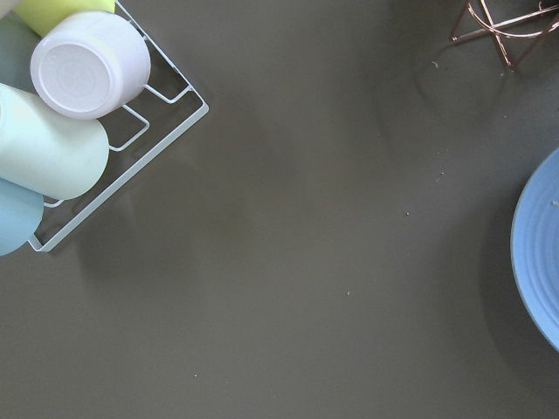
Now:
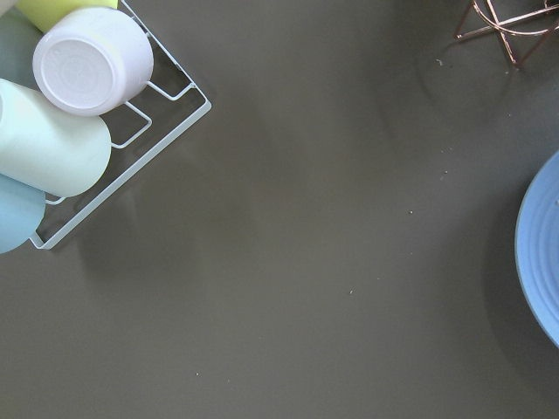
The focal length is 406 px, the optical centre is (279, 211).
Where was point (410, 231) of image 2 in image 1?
[406, 232]
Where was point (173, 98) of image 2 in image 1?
[170, 100]
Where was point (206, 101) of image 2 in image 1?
[203, 104]
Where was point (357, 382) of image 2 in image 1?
[355, 383]
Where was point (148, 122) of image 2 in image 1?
[145, 125]
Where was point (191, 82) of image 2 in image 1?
[189, 85]
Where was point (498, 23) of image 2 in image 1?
[493, 25]
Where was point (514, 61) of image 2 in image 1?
[509, 63]
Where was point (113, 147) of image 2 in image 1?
[110, 149]
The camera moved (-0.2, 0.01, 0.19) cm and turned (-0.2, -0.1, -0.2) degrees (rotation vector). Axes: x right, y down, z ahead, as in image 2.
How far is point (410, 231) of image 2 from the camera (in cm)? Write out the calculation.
Same point in image 1: (406, 232)
Lens distortion: small
Corrected for the turn = (406, 232) rotated by (0.2, 0.1, 0.2) degrees = (407, 231)
Disparity in x = 407 − 410 = -3 px, too small to triangulate
Estimated depth ≈ 37.1 cm
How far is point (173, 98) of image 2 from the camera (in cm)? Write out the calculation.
Same point in image 1: (170, 100)
Lens distortion: small
Corrected for the turn = (170, 100) rotated by (0.2, 0.1, 0.2) degrees = (171, 98)
Disparity in x = 171 − 173 = -2 px, too small to triangulate
Estimated depth ≈ 40.7 cm
